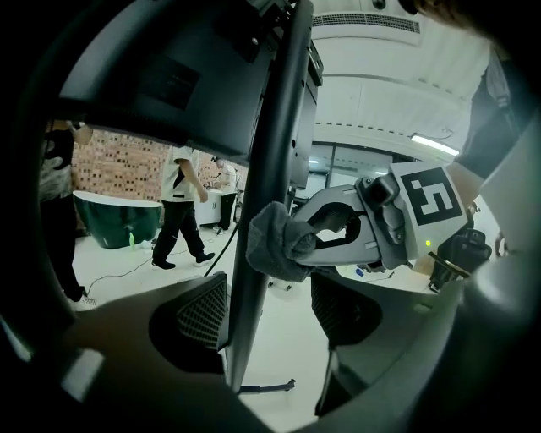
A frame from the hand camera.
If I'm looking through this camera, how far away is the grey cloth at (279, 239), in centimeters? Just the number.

11.0

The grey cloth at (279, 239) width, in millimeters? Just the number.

61

